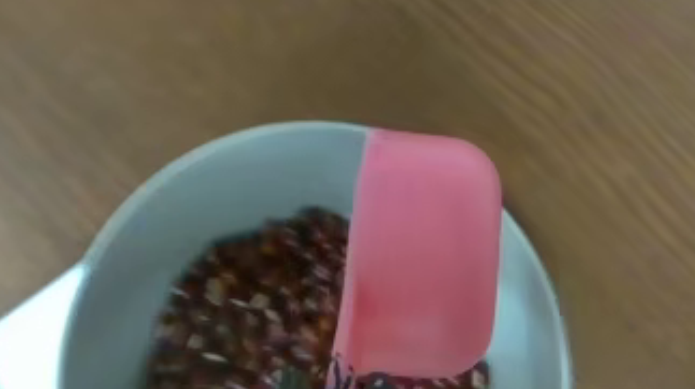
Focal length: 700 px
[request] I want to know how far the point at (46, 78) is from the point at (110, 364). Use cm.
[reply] 15.3 cm.
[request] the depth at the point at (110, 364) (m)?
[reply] 0.180 m.
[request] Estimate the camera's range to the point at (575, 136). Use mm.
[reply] 278 mm.
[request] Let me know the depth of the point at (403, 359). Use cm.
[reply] 9.6 cm.
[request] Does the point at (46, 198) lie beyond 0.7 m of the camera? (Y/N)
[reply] N.
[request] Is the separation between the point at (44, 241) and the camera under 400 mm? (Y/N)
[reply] Y.
